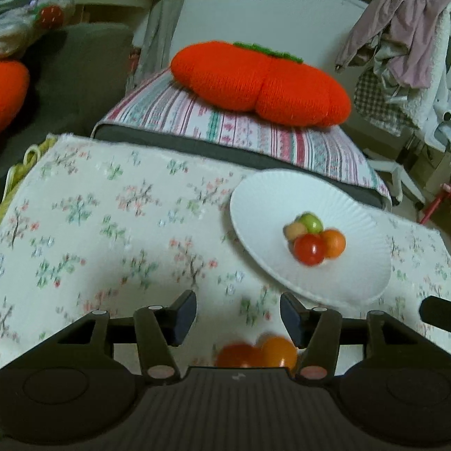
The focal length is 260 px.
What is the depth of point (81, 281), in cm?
20.5
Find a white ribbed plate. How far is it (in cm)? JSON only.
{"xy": [273, 194], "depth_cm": 33.3}
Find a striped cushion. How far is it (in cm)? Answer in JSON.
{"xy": [210, 121], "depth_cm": 38.2}
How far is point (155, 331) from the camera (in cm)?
8.3
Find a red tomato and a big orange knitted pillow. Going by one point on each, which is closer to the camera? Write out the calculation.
Red tomato: pixel (310, 249), depth ≈ 27.5 cm
Big orange knitted pillow: pixel (260, 83), depth ≈ 34.8 cm
Comparison: 27.5 < 34.8
Closer to the camera: red tomato
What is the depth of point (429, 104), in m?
0.763
